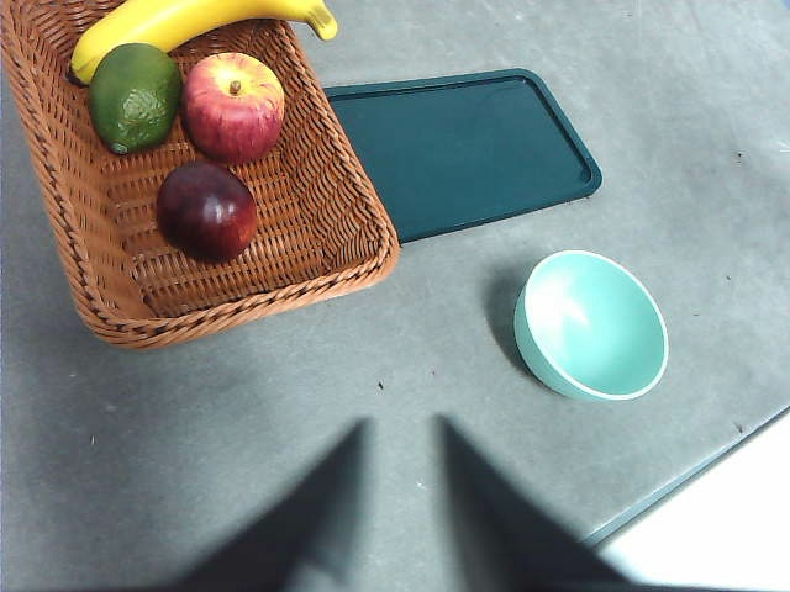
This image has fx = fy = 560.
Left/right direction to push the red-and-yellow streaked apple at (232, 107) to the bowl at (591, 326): right.
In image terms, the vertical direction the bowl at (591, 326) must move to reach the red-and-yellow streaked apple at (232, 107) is up.
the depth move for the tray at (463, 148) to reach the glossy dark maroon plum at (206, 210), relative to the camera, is closer
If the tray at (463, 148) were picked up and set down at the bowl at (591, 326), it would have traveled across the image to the right.
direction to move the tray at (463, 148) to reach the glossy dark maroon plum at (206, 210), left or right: left
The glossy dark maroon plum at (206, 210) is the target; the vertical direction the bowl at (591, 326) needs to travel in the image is up.
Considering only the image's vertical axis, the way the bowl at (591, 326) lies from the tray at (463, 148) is down.
